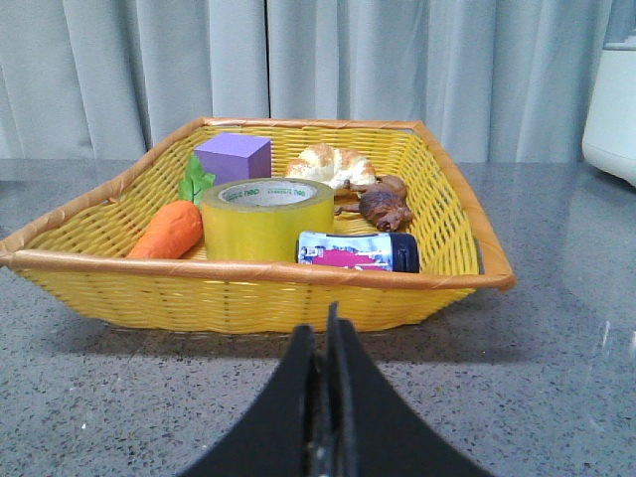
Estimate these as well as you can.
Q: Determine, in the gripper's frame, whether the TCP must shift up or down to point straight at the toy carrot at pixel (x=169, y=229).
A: Down.
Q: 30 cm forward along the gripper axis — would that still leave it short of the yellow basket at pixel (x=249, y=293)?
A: Nope.
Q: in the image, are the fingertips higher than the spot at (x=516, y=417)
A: Yep.
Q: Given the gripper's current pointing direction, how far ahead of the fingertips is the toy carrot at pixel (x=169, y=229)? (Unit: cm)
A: 26.3 cm.
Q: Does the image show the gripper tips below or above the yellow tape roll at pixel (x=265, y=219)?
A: Below.
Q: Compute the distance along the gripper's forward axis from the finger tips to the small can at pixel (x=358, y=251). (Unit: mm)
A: 188 mm.
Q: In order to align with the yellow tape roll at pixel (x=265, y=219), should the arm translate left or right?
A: Left.
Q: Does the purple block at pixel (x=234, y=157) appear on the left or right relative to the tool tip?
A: Left.
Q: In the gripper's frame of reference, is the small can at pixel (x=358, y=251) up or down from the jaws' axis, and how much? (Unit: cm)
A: Down 5.3 cm.
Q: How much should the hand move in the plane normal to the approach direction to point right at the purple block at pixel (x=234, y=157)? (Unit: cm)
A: Left 8.6 cm, then down 3.4 cm.
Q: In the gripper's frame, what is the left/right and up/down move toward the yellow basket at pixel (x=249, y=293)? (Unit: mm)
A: Left 40 mm, then down 57 mm.
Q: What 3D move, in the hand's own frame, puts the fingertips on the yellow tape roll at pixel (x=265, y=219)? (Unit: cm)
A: Left 4.1 cm, then down 5.0 cm, then forward 24.0 cm.
